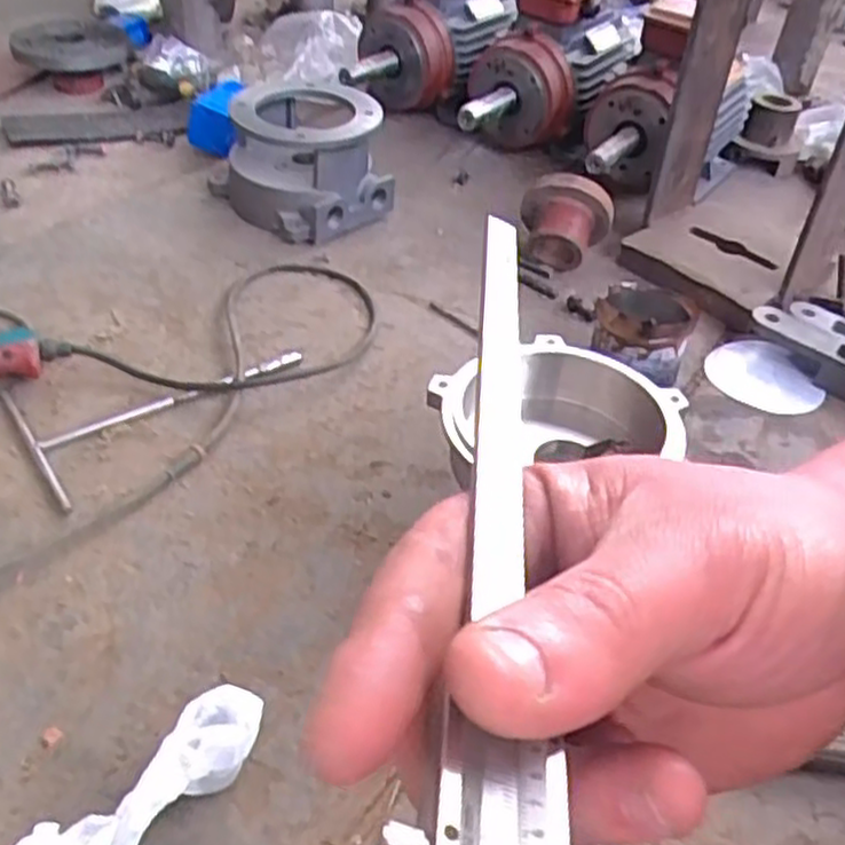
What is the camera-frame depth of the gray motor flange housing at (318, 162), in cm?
113.5
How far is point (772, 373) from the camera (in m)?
0.94
